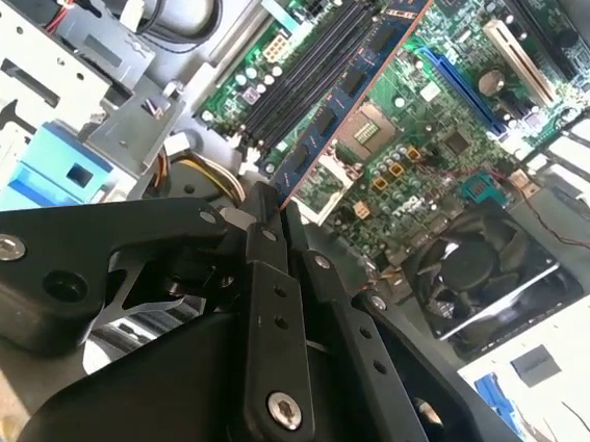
> Is the width of the fan under 2 in?
nope
> Does moving the fan to where the ram is mean moving it farther from the camera or closer to the camera?
closer
> Compared with the ram, is the fan on the right or the left in the picture?
right
